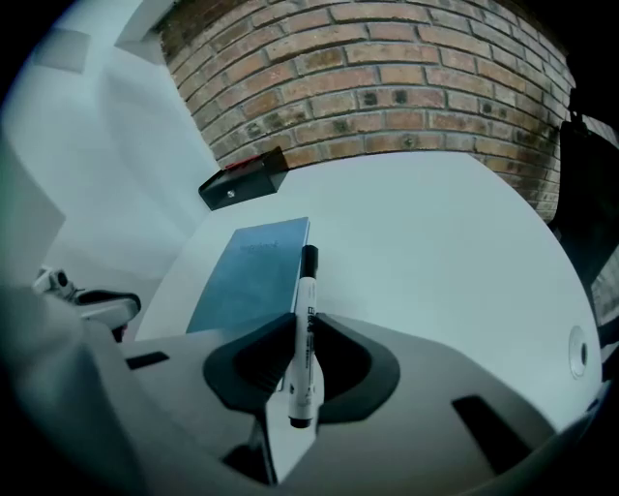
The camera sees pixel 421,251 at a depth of 140 millimetres.
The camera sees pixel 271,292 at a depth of 156 millimetres.
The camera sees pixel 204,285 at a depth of 207 millimetres.
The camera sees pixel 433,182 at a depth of 209 millimetres.
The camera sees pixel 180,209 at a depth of 330 millimetres.
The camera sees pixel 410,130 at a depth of 280 millimetres.
